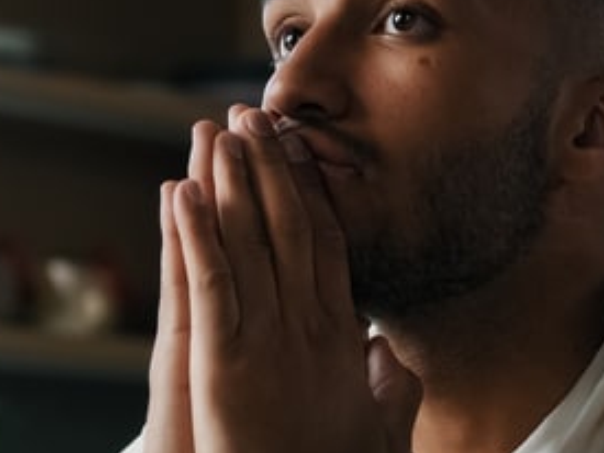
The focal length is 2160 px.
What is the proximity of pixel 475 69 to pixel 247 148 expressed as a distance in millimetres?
193

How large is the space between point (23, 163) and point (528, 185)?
242cm

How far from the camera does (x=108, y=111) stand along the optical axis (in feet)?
11.5

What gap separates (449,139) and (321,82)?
10 cm

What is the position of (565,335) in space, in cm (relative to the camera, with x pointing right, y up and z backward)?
(17, -7, -143)

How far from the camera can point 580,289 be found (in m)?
1.44

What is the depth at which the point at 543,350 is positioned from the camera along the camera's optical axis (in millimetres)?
1427

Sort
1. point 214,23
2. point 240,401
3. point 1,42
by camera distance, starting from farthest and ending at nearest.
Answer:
point 214,23, point 1,42, point 240,401

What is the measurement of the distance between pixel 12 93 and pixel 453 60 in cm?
202

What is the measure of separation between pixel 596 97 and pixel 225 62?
102 inches

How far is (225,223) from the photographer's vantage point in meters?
1.24

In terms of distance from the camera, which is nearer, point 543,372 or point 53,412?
point 543,372

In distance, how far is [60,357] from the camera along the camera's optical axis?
3.42 m

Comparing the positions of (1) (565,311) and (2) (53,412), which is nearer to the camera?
(1) (565,311)

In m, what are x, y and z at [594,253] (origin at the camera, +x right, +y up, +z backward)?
(0.20, -0.02, -1.46)

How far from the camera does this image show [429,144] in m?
1.37

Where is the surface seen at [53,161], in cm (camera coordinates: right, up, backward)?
(-44, 12, -384)

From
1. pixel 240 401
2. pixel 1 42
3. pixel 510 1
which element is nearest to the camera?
pixel 240 401

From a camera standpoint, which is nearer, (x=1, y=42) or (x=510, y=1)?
(x=510, y=1)

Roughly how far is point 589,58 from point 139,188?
265 cm

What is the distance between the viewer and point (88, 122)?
3580 millimetres

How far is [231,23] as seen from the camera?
168 inches

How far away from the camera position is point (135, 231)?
4046 millimetres
